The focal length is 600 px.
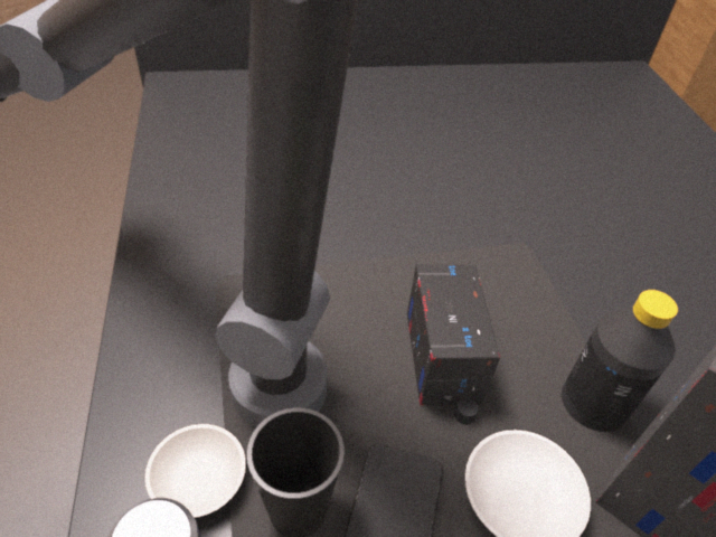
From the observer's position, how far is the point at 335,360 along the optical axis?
2.004 feet

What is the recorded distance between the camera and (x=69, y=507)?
4.061ft

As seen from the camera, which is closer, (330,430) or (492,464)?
(330,430)

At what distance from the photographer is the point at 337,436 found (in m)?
0.438

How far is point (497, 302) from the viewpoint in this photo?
26.73 inches

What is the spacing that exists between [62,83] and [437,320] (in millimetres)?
392

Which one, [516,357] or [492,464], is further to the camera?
[516,357]

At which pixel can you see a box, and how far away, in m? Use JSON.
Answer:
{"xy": [450, 335], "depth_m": 0.541}

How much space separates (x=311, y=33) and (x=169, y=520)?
0.960 feet

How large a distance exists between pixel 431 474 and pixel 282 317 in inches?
7.86

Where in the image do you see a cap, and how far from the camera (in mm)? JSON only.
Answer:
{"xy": [465, 411], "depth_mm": 561}

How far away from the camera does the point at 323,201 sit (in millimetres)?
390

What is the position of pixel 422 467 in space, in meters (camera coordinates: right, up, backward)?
(0.057, -0.176, -0.528)

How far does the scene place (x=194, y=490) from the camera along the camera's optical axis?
1.659 feet

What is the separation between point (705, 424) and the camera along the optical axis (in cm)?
39.8

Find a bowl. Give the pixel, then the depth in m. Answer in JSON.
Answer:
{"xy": [196, 468], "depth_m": 0.519}

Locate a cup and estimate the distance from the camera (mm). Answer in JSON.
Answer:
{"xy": [295, 467], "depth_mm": 500}

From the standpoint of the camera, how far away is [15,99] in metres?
2.272

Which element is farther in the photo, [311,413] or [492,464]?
[492,464]

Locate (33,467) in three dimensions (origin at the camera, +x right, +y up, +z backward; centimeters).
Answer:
(-70.3, -43.0, -129.2)

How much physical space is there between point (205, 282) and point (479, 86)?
60.8cm
